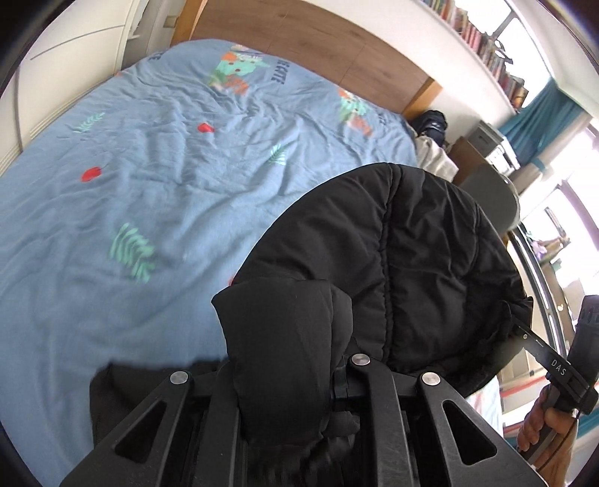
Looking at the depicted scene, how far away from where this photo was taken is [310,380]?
0.233 feet

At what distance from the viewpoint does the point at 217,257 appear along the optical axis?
0.301 metres

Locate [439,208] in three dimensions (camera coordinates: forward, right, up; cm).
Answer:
(16.5, 11.2, 3.9)

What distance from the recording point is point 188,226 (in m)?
0.302

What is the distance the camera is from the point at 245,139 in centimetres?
50.1

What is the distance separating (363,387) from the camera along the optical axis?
0.227 ft

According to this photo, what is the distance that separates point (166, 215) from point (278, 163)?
0.961 feet

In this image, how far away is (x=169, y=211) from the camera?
0.305 m

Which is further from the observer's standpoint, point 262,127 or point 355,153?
point 355,153

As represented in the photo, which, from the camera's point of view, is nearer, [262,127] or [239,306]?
[239,306]

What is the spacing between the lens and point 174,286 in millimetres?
252

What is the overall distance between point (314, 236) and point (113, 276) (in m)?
0.269

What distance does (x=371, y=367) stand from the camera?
75mm

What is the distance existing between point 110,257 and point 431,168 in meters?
1.460

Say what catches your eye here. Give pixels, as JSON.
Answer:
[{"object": "black puffer jacket", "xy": [412, 263]}]

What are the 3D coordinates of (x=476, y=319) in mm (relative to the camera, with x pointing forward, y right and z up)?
(180, 175, -65)

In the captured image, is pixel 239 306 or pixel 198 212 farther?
pixel 198 212

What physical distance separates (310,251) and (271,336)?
0.173ft
